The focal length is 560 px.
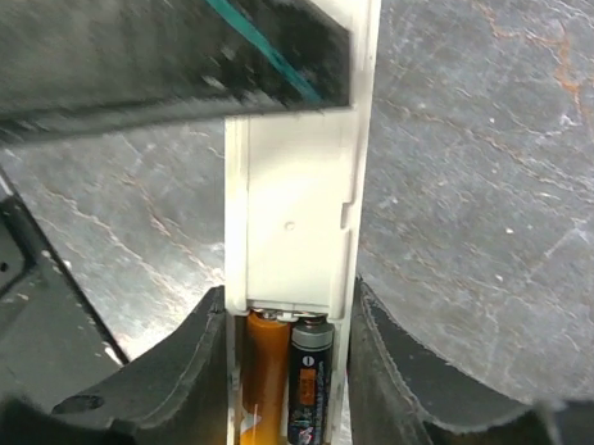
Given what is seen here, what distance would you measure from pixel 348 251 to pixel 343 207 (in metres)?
0.010

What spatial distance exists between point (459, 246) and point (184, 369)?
0.244 m

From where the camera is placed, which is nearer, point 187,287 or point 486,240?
point 486,240

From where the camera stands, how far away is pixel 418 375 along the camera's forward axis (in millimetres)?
85

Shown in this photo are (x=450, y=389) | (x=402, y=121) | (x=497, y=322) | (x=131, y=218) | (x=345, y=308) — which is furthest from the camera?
(x=131, y=218)

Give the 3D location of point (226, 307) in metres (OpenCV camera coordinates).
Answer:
(-0.016, 0.019, 0.123)

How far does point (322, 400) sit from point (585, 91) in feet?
0.856

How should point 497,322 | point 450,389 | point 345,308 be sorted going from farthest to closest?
point 497,322
point 345,308
point 450,389

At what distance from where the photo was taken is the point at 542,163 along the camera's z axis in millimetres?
304

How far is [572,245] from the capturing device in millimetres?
295

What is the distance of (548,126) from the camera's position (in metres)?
0.307

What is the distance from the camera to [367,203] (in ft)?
1.046

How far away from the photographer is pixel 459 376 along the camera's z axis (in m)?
0.085

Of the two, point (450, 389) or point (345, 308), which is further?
point (345, 308)

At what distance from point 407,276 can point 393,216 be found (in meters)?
0.035

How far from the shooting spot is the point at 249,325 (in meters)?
0.125

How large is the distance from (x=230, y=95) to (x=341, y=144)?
0.100 ft

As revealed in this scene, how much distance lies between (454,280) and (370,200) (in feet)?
0.212

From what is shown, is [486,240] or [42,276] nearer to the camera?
[486,240]

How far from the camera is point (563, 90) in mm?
308

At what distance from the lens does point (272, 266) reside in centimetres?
12.2

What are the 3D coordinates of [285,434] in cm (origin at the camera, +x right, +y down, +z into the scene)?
(-0.3, 5.1, 13.3)

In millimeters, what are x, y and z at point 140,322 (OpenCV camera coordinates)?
(-95, 61, 333)
